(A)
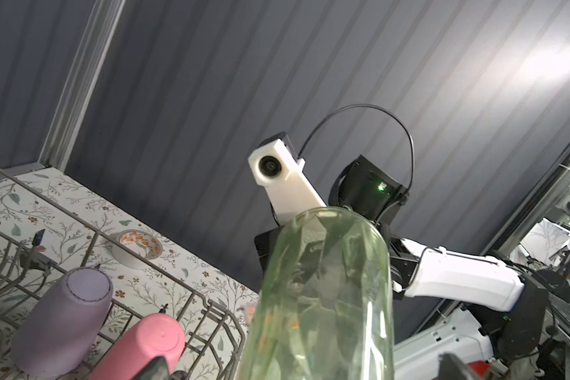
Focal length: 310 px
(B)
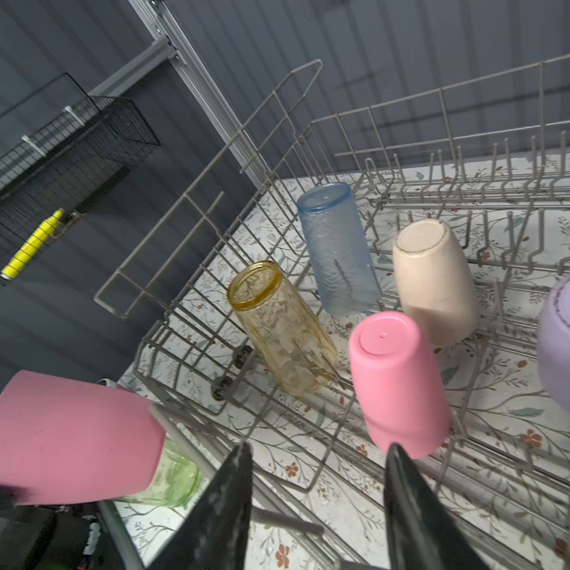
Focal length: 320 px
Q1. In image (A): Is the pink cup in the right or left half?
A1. left

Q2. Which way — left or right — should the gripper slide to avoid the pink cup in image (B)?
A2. left

